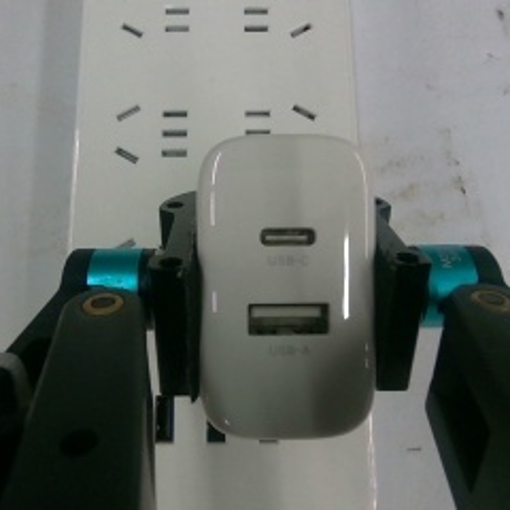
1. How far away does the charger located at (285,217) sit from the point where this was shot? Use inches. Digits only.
3.6
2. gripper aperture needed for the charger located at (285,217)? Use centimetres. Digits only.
3.3
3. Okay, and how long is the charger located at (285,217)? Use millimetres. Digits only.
59
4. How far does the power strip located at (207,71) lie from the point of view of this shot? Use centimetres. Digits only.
14.3
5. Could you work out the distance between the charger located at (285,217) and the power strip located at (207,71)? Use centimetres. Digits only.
7.5
